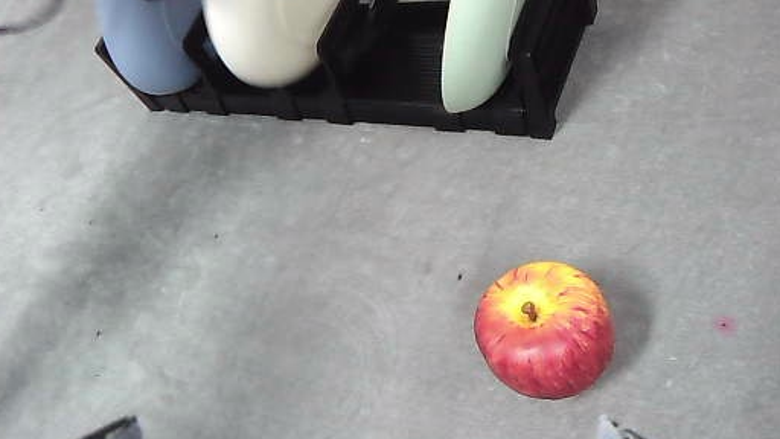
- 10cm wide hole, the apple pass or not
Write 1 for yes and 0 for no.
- 1
